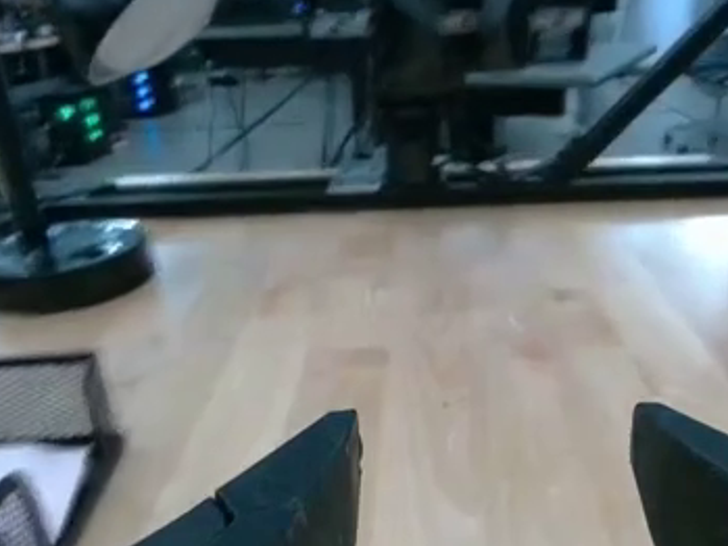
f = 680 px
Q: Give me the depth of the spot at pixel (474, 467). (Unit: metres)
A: 0.295 metres.
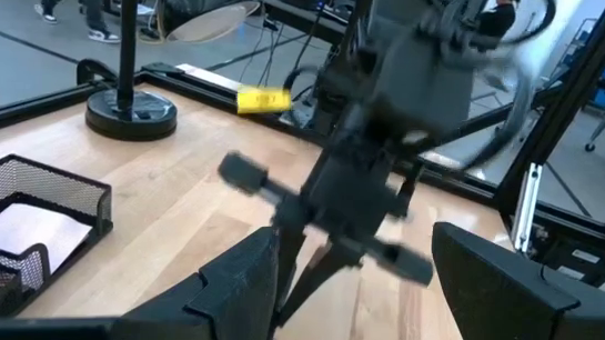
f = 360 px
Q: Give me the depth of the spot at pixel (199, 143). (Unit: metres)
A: 0.573 metres.
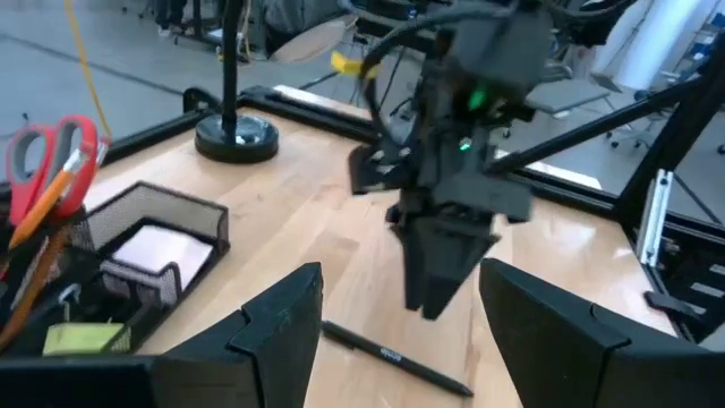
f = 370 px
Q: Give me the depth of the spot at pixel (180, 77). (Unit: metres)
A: 3.329 metres.
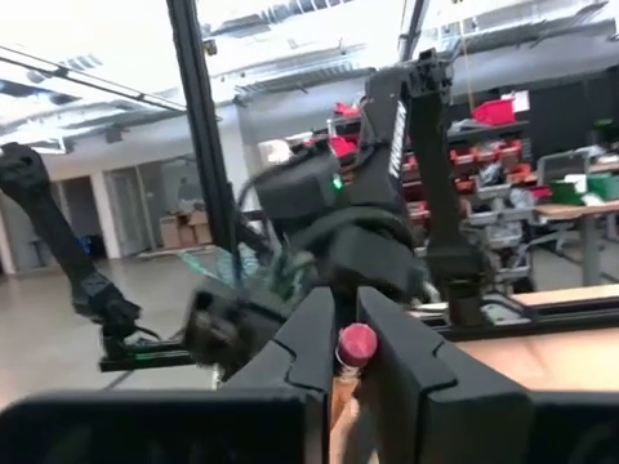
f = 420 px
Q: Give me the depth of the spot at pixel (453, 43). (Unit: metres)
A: 4.520 metres.
